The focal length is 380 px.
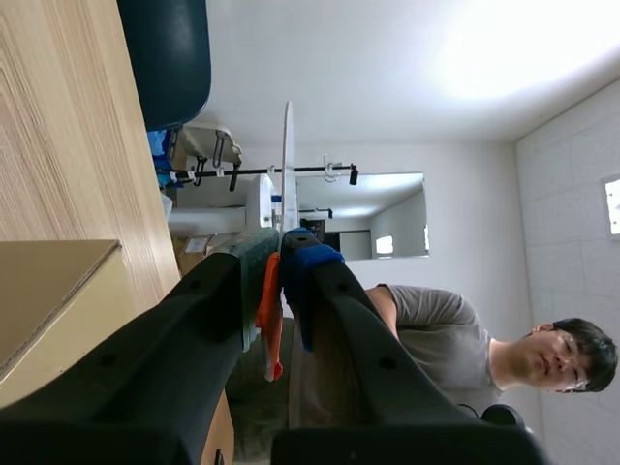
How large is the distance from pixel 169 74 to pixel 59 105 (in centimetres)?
22.3

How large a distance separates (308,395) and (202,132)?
1.565 m

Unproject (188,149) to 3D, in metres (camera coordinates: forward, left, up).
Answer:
(2.180, 0.734, 0.465)

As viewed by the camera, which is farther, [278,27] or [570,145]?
[570,145]

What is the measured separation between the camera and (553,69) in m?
1.667

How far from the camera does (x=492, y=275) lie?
2.447 meters

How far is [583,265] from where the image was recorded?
196.9 centimetres

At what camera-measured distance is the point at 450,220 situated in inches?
97.77

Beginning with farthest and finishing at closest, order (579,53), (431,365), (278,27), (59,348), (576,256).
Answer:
(576,256) → (579,53) → (278,27) → (431,365) → (59,348)

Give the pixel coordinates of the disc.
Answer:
[288, 165]

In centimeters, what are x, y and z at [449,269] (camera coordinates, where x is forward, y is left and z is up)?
(246.5, -87.4, -25.8)

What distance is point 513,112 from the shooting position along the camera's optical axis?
2.085 metres

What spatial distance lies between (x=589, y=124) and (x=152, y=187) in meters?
2.166

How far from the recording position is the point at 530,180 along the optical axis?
236.1 centimetres

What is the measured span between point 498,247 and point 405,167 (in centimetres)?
80.1

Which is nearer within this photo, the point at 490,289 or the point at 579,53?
the point at 579,53

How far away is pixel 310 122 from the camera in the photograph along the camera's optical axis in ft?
7.084

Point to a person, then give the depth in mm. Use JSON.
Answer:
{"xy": [455, 334], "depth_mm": 974}

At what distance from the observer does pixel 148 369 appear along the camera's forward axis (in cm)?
6.2
